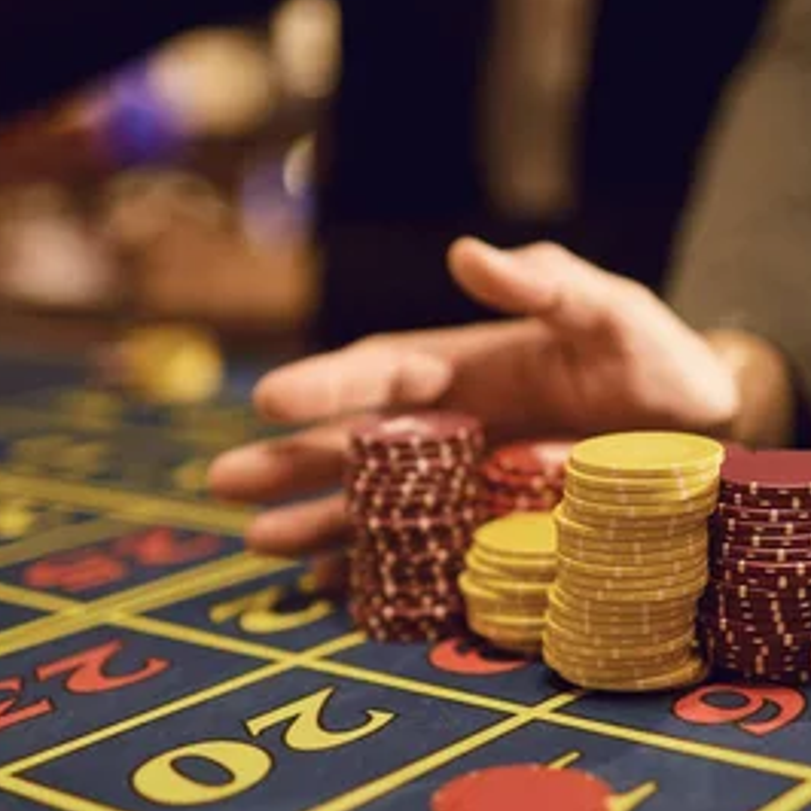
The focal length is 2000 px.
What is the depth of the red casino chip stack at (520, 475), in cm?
64.1
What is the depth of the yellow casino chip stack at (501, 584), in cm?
58.1
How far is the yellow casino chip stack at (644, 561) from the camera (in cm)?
55.2
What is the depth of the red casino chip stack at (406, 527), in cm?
61.4
